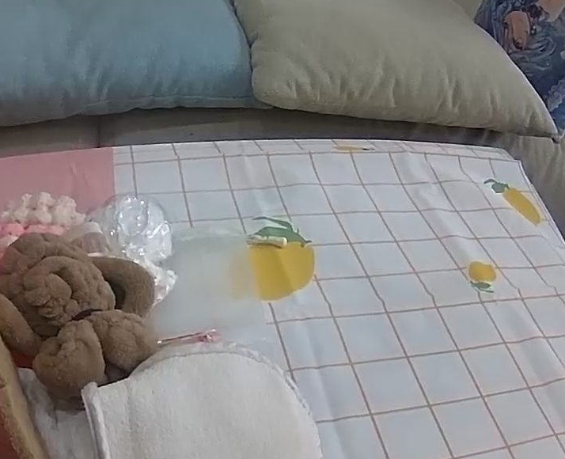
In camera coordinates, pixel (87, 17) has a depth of 70.8cm.
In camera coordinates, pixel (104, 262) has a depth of 40.1cm.
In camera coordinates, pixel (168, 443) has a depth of 30.2cm.
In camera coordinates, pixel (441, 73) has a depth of 74.4cm.
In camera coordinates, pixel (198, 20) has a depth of 74.2cm.
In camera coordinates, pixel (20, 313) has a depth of 34.7cm.
